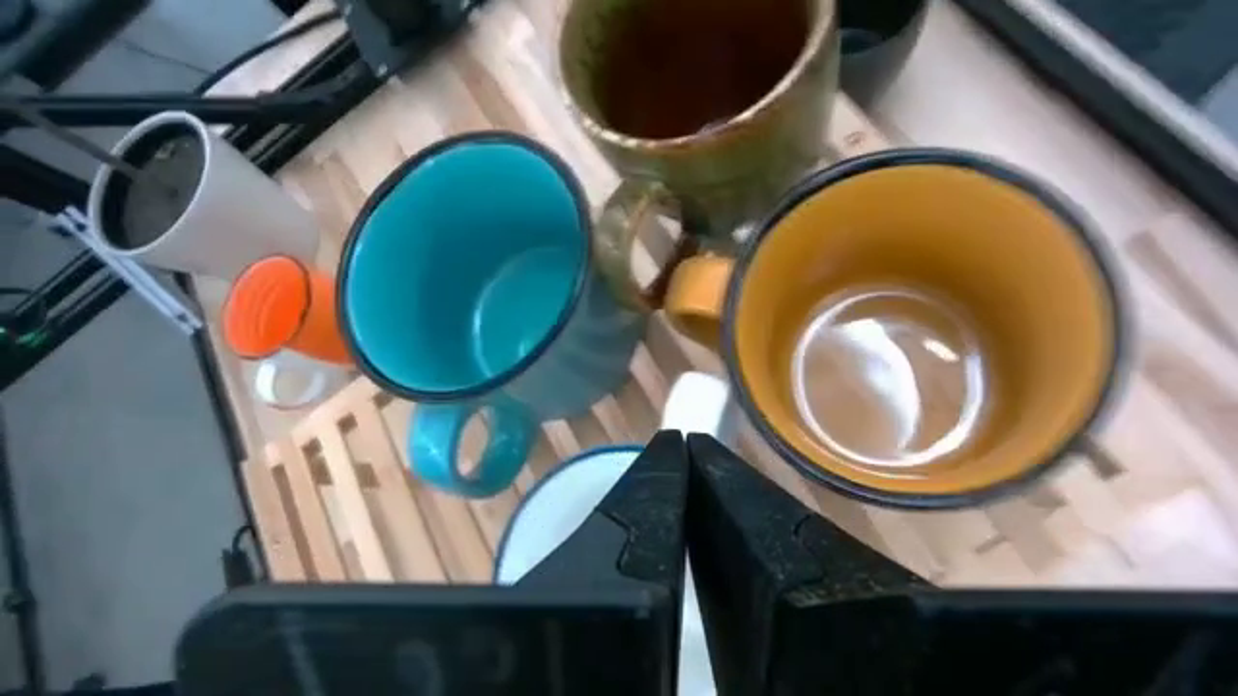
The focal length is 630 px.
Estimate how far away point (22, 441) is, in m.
1.734
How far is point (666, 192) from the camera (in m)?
0.218
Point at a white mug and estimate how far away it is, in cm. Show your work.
Position in the image: (242, 223)
Opposite edges: (162, 267), (247, 161)
Size in the image = sqrt((247 - 162)^2 + (267 - 161)^2) = 136 px
Real size ≈ 10.8 cm
Distance = focal length * real size / size in the image = 630 * 10.8 / 136 = 50.0 cm
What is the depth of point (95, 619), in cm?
150.3
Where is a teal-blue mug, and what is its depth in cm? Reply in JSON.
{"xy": [488, 325], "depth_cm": 31.9}
